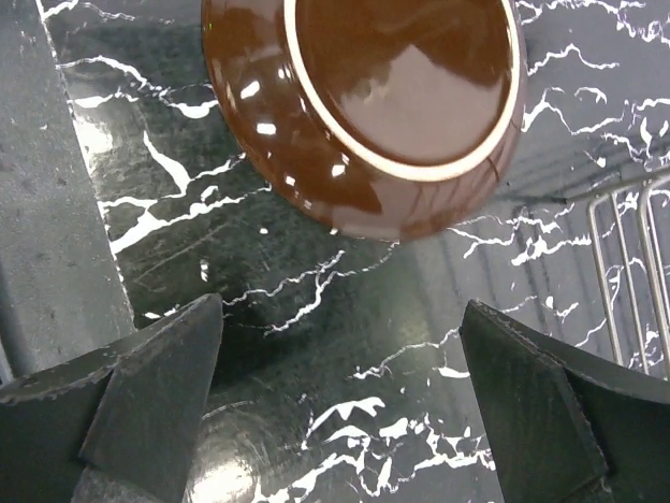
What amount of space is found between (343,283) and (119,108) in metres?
0.104

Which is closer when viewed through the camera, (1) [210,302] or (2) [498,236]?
(1) [210,302]

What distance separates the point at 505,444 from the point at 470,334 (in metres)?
0.037

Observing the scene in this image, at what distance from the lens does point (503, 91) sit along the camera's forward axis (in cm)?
18.1

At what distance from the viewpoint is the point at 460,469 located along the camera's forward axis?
0.202 metres

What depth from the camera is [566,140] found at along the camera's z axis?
9.06 inches

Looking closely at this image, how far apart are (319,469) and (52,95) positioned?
16.8 cm

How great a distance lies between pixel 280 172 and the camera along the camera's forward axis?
154 mm

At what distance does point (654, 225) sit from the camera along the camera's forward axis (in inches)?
10.39

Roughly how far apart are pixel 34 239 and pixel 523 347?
0.483 feet

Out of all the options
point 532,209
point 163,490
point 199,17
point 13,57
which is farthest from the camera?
point 532,209

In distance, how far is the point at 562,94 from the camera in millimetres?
228

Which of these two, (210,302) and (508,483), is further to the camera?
(210,302)

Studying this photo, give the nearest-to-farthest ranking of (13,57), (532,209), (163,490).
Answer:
(163,490) → (13,57) → (532,209)

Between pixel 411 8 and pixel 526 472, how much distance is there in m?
0.163

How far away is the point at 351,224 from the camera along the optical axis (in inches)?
6.58

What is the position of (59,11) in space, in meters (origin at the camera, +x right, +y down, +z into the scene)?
(-0.088, -0.077, 0.136)

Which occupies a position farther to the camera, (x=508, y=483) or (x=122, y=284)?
(x=122, y=284)

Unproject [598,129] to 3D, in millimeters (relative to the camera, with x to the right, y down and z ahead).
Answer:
(154, -71, 241)

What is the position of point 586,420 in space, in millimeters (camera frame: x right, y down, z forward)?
(44, 29, 71)

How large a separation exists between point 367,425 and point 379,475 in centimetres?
2.5

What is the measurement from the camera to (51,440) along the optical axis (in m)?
0.064

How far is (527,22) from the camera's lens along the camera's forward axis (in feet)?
0.715
